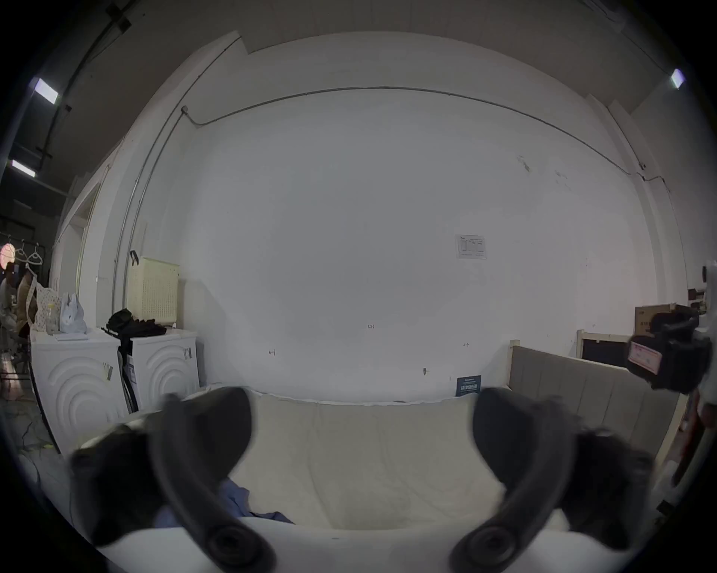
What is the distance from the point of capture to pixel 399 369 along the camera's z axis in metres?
1.232

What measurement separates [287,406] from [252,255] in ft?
3.324

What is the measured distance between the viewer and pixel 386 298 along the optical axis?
1.285 m

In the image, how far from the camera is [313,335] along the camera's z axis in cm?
128.6

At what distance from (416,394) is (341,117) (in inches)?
86.89

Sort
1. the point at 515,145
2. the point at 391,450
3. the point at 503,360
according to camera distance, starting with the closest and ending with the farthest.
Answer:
the point at 391,450, the point at 503,360, the point at 515,145

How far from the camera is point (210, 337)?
52.41 inches

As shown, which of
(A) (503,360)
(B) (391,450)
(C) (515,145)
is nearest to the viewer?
(B) (391,450)

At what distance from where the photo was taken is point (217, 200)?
143.8 cm

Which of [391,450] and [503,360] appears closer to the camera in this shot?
[391,450]

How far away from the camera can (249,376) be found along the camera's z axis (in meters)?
1.280

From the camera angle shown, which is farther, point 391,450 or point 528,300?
point 528,300

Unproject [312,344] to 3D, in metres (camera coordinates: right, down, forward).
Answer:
(-0.292, 0.355, 1.280)

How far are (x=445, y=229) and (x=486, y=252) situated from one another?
1.084ft

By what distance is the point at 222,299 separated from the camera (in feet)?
4.439

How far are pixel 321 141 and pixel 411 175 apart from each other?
76.8 cm

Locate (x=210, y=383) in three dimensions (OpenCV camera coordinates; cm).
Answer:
(-116.0, 75.2, 129.3)

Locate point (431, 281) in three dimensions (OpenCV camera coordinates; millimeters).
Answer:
(451, -34, 1280)

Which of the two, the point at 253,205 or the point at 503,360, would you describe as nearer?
the point at 503,360

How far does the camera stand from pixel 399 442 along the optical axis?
0.712 m

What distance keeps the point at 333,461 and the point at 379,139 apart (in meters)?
1.970

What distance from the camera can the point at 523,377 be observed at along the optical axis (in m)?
0.924

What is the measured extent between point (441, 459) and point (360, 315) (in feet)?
2.927
